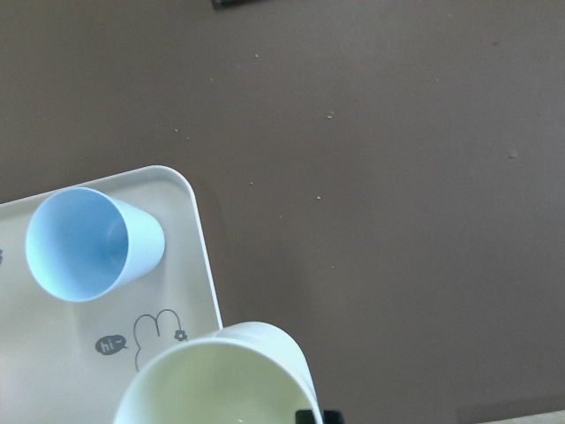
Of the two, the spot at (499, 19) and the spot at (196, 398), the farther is the spot at (499, 19).
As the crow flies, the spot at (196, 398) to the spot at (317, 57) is 27.6cm.
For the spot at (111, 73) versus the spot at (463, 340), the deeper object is the spot at (111, 73).
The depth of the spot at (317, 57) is 34.8cm.
